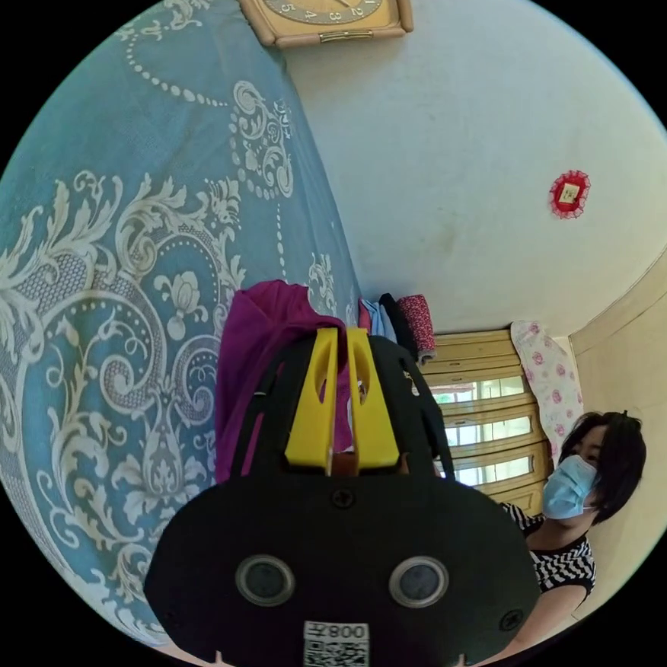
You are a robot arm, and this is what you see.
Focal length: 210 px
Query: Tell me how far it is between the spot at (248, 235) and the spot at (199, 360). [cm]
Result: 21.1 cm
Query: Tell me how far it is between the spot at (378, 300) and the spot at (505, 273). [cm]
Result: 103.0 cm
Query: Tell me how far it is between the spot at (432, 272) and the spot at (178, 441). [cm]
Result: 153.3 cm
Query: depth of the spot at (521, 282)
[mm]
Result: 1308 mm
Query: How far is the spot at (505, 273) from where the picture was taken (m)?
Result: 1.250 m
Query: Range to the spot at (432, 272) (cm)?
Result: 133.8 cm
